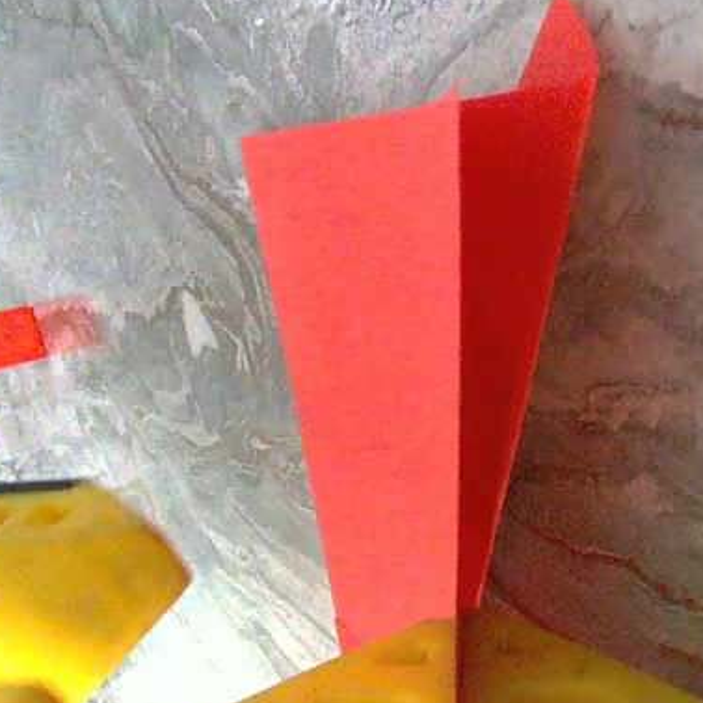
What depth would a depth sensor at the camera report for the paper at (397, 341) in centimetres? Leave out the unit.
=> 11.0
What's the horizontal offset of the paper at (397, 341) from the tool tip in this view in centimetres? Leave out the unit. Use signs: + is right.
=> -0.9
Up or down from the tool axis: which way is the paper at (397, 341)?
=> up
